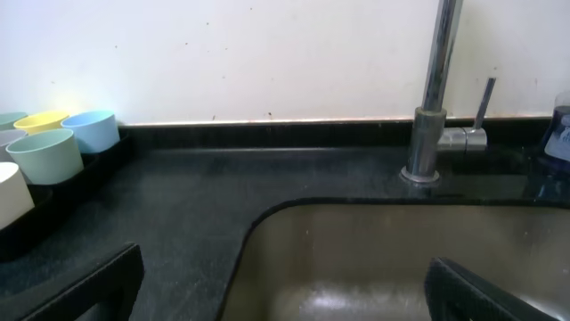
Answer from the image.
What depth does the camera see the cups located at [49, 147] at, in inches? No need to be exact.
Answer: 16 inches
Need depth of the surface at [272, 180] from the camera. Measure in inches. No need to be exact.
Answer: 16 inches
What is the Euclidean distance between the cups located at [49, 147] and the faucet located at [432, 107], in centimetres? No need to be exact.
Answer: 52 centimetres
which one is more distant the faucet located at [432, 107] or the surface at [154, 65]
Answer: the surface at [154, 65]
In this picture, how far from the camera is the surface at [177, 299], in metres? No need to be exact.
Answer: 0.26 metres
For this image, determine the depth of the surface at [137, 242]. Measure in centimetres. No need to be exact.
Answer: 33 centimetres
